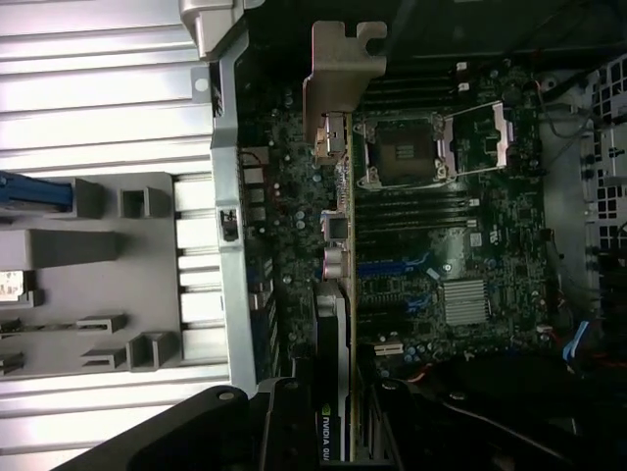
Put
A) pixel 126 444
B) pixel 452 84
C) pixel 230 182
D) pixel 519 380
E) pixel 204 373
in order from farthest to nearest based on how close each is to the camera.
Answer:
1. pixel 204 373
2. pixel 452 84
3. pixel 519 380
4. pixel 230 182
5. pixel 126 444

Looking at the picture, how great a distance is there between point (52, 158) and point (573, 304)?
0.58m

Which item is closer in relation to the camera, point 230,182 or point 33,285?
point 230,182

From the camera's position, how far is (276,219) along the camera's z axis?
1.287ft

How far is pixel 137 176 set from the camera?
16.02 inches

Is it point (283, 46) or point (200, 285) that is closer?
point (283, 46)

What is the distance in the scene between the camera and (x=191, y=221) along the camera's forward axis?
41.2cm

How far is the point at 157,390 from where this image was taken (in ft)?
1.36

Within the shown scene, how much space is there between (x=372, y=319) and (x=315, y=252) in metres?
0.09

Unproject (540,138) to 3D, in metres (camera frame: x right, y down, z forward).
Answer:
(0.239, -0.106, 0.400)

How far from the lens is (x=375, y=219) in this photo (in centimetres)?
39.4

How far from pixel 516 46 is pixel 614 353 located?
0.30 m

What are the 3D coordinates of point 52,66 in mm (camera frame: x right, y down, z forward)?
(-277, -185, 407)

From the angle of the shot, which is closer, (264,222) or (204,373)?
(264,222)

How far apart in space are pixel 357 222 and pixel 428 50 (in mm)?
182

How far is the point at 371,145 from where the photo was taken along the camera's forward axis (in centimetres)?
39.2

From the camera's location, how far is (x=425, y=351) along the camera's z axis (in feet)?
1.31

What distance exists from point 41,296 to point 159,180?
0.17 metres

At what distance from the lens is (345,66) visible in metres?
0.13

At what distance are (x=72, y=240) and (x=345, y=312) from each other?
281 mm

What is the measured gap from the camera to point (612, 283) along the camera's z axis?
0.34 metres

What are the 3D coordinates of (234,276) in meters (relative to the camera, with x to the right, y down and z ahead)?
(-0.049, 0.023, 0.245)

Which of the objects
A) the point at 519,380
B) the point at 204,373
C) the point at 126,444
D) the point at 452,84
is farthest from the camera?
the point at 204,373
